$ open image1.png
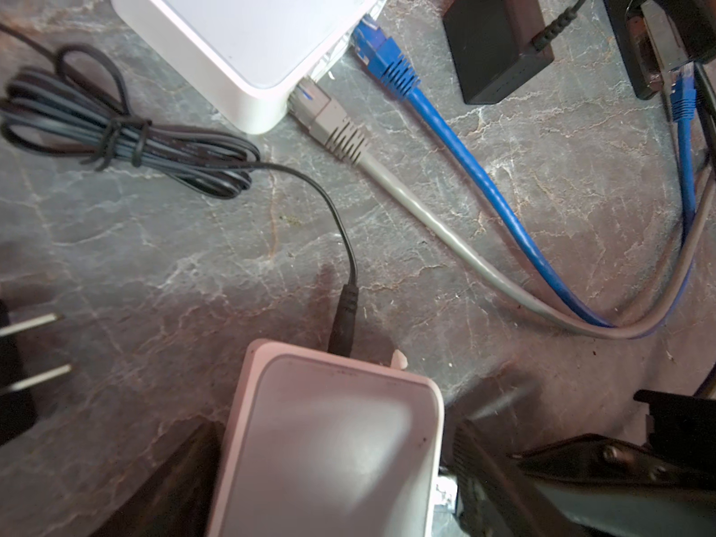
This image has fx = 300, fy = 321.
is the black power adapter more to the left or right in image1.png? Right.
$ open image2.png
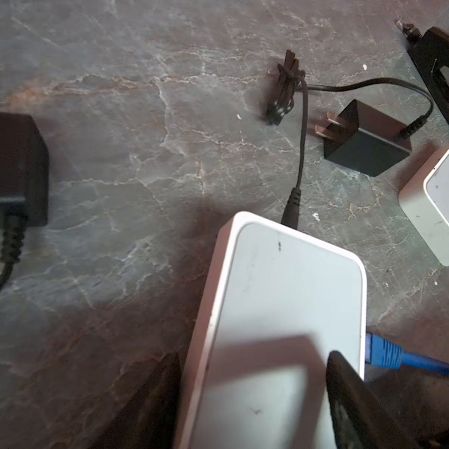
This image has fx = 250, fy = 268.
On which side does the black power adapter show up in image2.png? Left.
